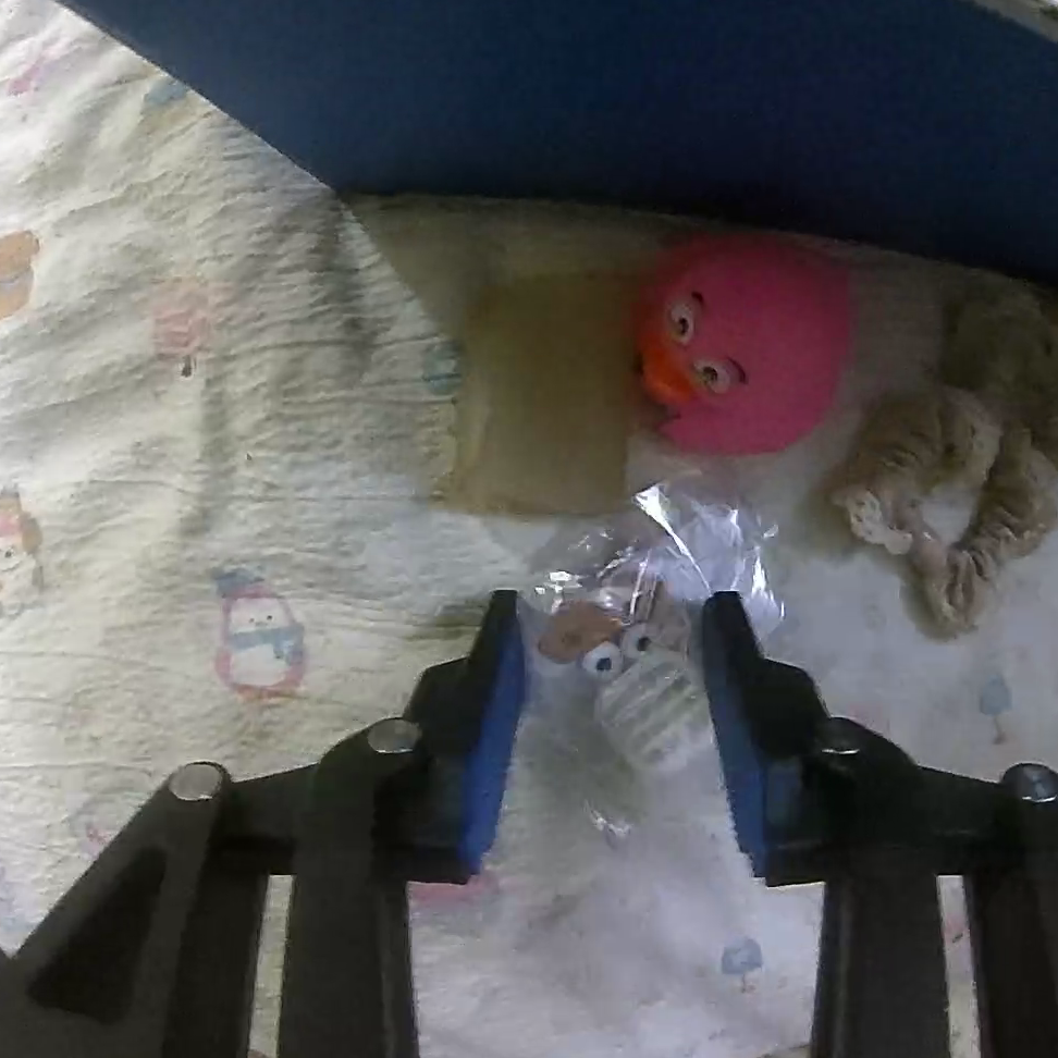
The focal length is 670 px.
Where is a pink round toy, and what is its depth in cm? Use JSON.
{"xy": [745, 324], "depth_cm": 11.0}
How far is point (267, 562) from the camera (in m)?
0.120
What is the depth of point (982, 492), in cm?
14.1
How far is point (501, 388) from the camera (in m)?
0.130
